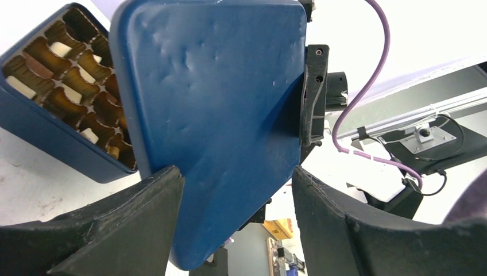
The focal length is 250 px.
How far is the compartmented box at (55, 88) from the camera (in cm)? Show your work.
Physical size ≈ 16.9 cm
Edges: (41, 23), (73, 167)
Size in pixels = √((73 − 41)² + (167 − 23)²) = 148 px
Depth = focal length × physical size ÷ size in pixels = 250 × 16.9 ÷ 148 = 28.5 cm
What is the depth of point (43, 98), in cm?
26.8
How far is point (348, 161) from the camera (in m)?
0.406
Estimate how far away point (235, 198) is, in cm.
20.6
